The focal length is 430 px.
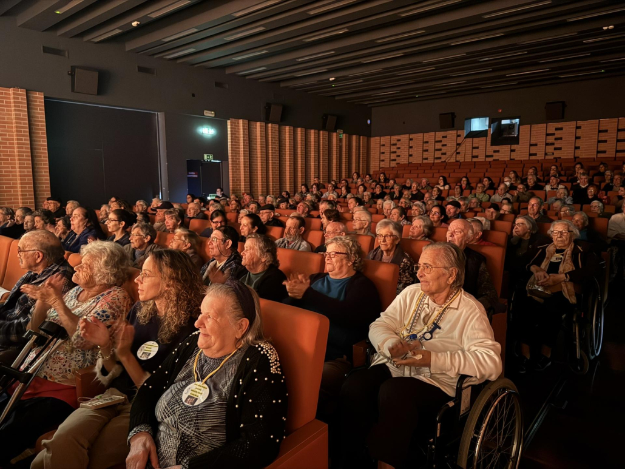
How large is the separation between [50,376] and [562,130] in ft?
52.1

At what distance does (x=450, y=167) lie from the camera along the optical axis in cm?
1431

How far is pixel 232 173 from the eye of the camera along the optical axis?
12.2 meters

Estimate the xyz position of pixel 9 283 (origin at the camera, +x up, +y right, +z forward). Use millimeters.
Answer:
(-399, -2489, 3514)

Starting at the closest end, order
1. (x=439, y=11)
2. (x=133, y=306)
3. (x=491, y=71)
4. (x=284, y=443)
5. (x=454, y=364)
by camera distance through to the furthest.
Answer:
1. (x=284, y=443)
2. (x=454, y=364)
3. (x=133, y=306)
4. (x=439, y=11)
5. (x=491, y=71)

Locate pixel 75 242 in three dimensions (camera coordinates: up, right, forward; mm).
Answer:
(-87, -2608, 4711)

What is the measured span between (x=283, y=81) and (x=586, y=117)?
9693 mm

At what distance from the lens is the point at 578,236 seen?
3541 millimetres

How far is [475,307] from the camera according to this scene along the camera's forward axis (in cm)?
200

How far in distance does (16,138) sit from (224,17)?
177 inches

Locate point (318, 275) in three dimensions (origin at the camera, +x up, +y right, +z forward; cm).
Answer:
(-27, 4, 287)

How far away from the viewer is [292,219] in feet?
13.9

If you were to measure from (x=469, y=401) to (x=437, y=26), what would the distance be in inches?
300

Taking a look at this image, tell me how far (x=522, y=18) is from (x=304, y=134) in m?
7.84

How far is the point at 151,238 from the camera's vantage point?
393cm

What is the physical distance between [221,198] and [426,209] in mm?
4766

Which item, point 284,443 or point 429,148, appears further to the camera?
point 429,148

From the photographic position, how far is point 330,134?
50.9 feet

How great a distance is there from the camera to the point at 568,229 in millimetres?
3432

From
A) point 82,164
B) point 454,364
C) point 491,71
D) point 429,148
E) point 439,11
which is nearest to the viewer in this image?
point 454,364

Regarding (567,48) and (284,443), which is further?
(567,48)

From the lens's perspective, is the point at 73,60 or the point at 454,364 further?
the point at 73,60

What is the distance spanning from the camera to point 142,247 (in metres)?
3.92
